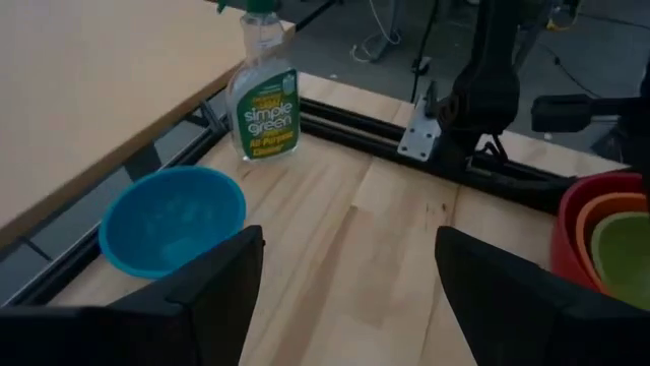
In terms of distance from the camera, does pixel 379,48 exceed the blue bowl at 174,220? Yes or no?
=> yes
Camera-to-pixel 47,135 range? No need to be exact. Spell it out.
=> forty-nine centimetres
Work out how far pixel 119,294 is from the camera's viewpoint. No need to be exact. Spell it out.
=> thirty-seven centimetres
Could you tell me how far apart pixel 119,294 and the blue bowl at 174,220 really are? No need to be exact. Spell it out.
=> ten centimetres
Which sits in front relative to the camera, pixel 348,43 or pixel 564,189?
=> pixel 564,189
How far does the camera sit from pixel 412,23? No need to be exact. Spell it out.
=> three hundred thirty-eight centimetres
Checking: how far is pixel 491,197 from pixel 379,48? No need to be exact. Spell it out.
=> two hundred seventy-three centimetres
